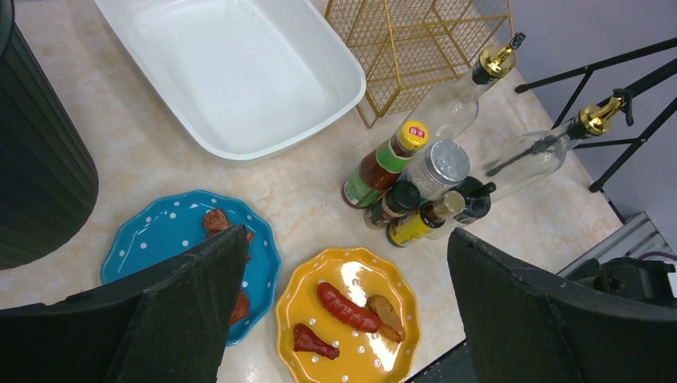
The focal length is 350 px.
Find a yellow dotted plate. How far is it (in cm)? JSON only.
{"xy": [374, 361], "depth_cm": 44.6}
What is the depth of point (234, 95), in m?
0.535
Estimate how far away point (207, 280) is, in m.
0.107
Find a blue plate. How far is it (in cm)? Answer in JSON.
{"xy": [163, 230], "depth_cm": 42.6}
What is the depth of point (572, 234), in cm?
64.4
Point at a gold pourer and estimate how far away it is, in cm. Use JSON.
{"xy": [496, 61], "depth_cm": 34.4}
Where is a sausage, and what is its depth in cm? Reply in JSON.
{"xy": [346, 311], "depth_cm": 43.1}
